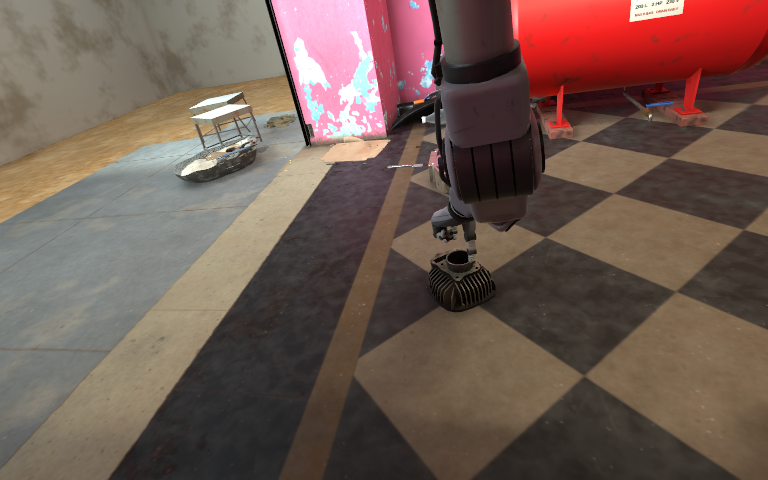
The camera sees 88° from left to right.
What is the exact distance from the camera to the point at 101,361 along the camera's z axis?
991mm

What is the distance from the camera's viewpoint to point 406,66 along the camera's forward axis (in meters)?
2.345

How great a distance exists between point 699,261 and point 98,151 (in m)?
3.574

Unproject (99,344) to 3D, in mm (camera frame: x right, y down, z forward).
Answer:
(-752, 276, 1048)

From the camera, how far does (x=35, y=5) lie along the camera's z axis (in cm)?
339.6

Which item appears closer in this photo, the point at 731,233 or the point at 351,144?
the point at 731,233

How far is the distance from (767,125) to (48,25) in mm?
5030

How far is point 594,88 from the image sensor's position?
1636 mm

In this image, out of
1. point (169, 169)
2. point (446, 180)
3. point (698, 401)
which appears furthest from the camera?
point (169, 169)

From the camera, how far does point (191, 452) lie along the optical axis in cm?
73.7

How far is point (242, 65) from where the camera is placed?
15.150 feet

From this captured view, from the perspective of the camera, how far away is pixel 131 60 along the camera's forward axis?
14.168 feet

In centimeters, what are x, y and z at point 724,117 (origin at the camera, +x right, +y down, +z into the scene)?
(134.8, -48.5, 157.1)

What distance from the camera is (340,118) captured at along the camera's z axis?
2.055 meters

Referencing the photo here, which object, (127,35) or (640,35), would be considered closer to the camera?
(640,35)

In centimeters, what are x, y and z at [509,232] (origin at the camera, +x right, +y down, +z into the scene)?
(36.6, -2.2, 115.9)

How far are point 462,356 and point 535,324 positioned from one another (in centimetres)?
17.8

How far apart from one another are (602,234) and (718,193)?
0.396 metres

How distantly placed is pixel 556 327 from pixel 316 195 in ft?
3.507

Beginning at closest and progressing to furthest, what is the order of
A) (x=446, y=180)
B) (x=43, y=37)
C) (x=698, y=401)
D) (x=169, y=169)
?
(x=446, y=180)
(x=698, y=401)
(x=169, y=169)
(x=43, y=37)

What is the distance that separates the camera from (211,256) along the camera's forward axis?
1.340 meters

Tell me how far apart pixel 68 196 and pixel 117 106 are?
2511mm

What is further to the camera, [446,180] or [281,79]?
[281,79]
